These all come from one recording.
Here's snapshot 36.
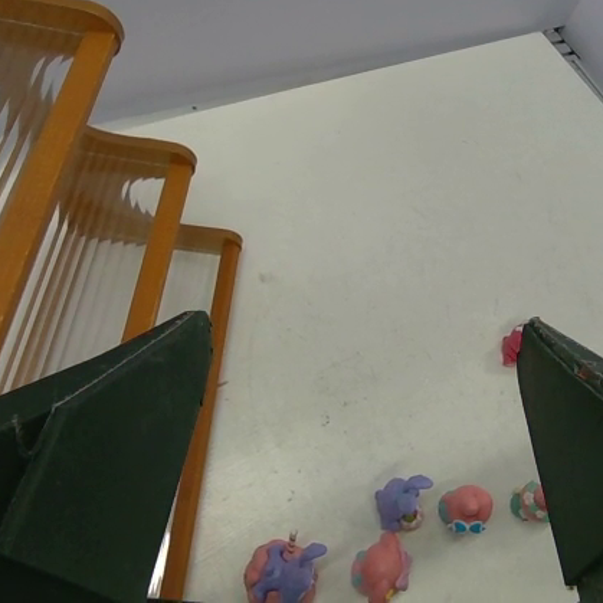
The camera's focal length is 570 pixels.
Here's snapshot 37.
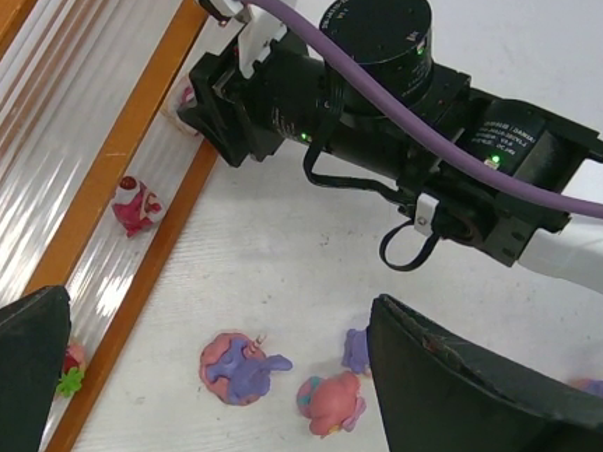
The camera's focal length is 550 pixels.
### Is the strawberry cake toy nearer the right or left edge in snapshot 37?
Left.

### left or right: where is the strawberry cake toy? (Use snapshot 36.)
Right.

